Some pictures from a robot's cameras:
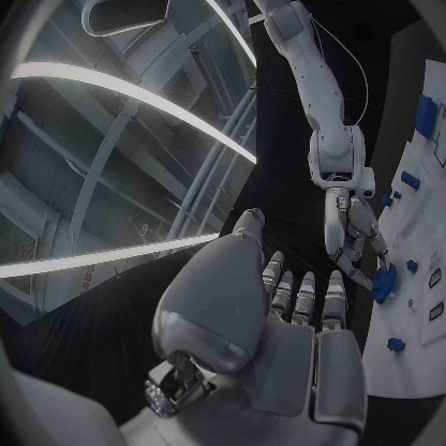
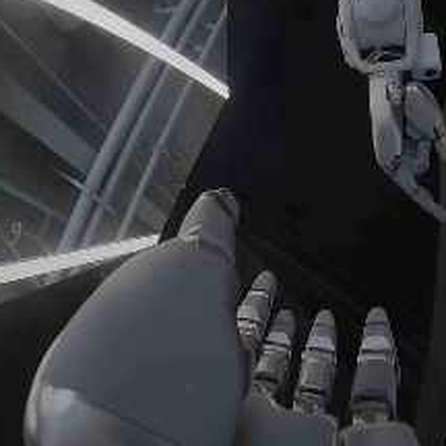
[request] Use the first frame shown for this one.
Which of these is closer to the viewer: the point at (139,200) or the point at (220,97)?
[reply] The point at (139,200), I think.
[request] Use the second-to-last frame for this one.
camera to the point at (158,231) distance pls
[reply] Somewhere near 2.47 m.
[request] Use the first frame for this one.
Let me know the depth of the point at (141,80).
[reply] 1.55 m.
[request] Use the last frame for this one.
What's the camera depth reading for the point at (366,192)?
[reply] Roughly 1.10 m from the viewpoint.
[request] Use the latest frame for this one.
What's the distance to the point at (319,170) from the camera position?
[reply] 1.25 m or so.
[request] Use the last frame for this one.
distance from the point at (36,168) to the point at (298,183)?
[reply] Best guess: 2.02 m.
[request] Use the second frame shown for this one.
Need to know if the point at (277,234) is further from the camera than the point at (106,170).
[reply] no
